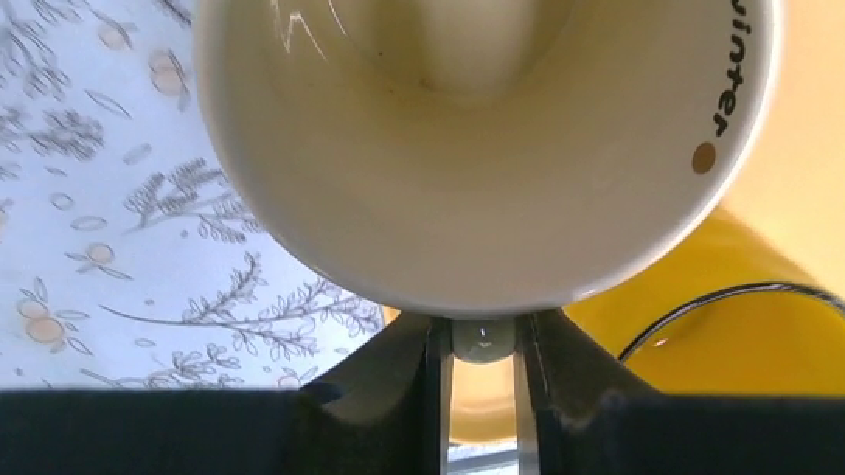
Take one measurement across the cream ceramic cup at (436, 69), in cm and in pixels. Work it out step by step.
Actual size ~ 8.3 cm
Edge pixels: (198, 69), (775, 69)
Size in pixels = 775 - 198 = 577 px
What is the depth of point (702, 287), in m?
0.156
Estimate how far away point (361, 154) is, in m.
0.124
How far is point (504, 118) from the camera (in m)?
0.158
